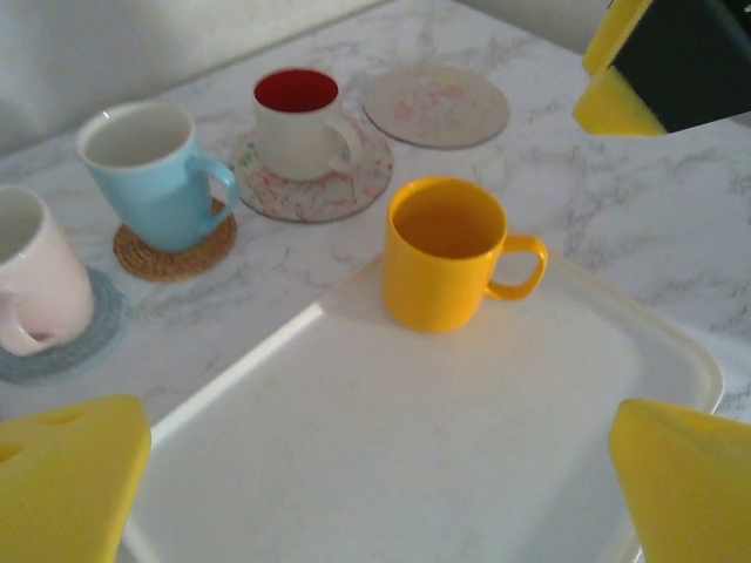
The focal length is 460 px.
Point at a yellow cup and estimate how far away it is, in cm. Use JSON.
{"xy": [447, 229], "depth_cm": 36.5}
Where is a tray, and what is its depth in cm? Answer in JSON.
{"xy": [364, 439], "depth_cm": 31.5}
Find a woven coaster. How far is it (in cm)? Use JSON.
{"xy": [149, 264], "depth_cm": 39.7}
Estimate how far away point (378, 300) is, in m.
0.384
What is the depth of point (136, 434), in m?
0.093
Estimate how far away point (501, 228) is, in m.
0.311
